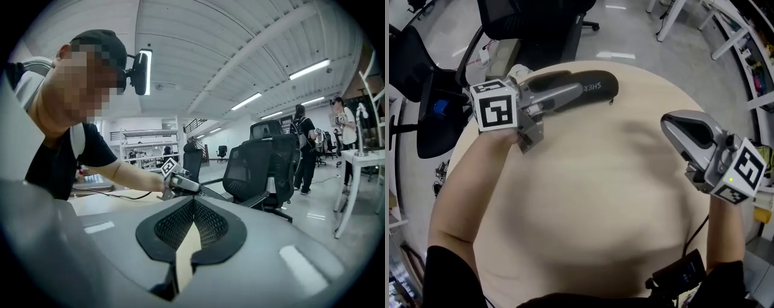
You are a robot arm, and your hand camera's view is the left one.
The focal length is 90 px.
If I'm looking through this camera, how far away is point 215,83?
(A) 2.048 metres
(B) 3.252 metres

A

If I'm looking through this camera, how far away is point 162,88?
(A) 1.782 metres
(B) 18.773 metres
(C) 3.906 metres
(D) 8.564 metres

A

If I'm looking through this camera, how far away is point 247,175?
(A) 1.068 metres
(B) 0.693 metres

B

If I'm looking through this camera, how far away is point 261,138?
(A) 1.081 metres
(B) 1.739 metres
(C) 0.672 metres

C

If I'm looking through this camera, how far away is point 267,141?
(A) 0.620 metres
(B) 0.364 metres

A

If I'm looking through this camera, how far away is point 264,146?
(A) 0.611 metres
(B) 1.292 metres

A

